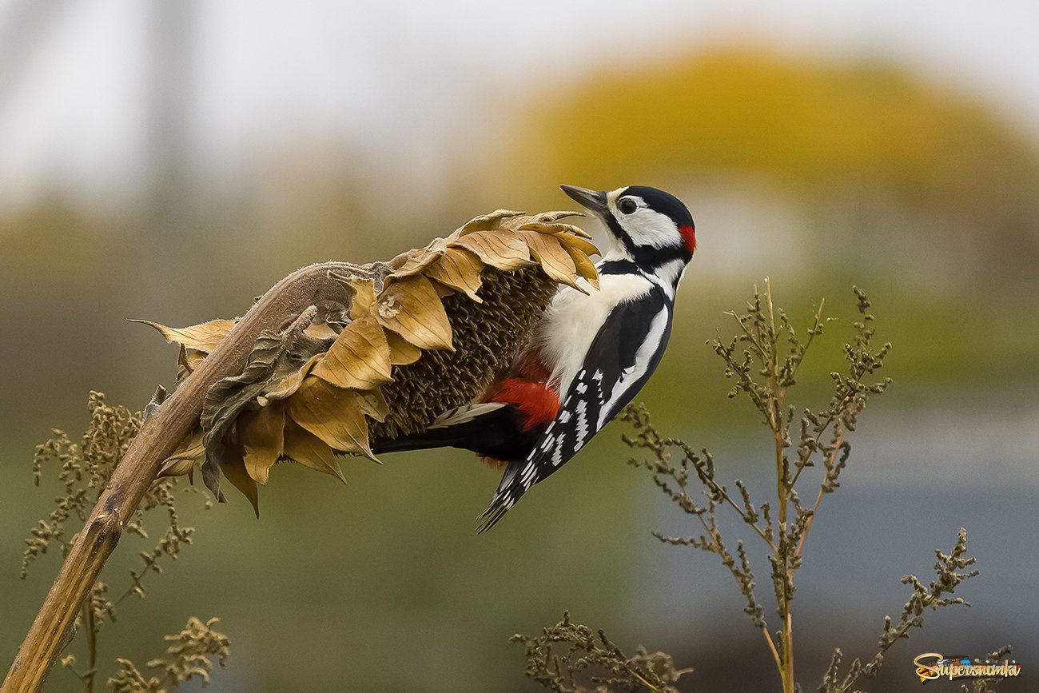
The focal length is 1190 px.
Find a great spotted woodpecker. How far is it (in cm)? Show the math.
Pixel: (578, 350)
Edges: (481, 531), (684, 207)
Span in the image = √((684 − 481)² + (531 − 207)²) = 382 px
Physical span ≈ 18.1 cm
Depth = focal length × physical span ÷ span in the image = 1190 × 18.1 ÷ 382 = 56.4 cm
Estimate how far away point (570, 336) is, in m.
0.551
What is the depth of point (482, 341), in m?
0.452
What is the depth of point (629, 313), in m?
0.598
